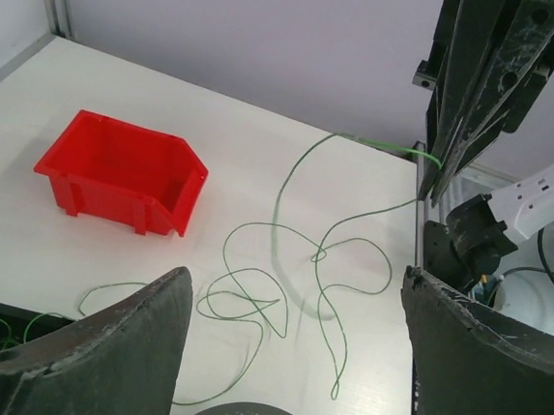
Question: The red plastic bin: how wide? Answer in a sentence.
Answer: The width across the red plastic bin works out to 5 inches.

